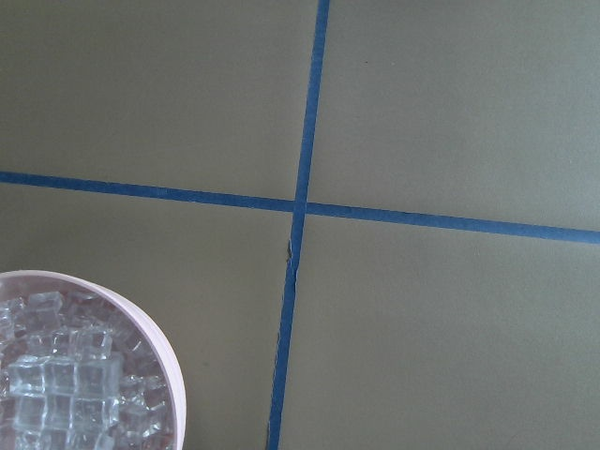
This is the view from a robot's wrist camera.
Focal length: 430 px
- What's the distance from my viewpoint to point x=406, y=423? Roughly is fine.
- It's roughly 35 cm from the lens.
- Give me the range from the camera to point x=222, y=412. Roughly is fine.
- It's roughly 36 cm from the lens.
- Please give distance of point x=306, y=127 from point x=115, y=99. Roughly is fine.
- Looks like 17 cm.
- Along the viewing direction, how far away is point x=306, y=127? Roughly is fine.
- Somewhere near 38 cm.
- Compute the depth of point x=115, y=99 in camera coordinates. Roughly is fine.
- The camera is 39 cm from point x=115, y=99.
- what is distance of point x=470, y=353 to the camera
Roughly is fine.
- The camera is 36 cm from point x=470, y=353.
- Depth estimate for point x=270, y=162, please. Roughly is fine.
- The camera is 38 cm from point x=270, y=162.
